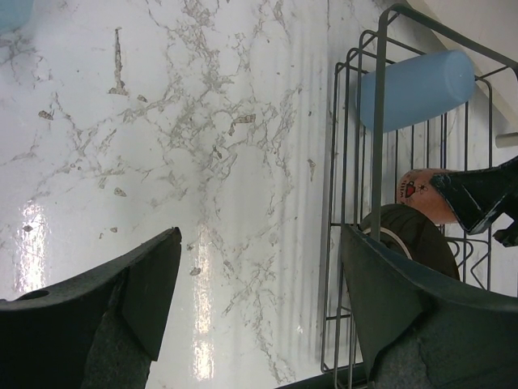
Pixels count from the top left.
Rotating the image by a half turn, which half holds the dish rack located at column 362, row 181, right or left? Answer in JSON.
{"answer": "left"}

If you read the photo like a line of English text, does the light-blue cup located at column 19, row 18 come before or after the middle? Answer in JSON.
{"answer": "before"}

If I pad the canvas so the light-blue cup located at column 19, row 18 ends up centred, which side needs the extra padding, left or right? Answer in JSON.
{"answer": "left"}

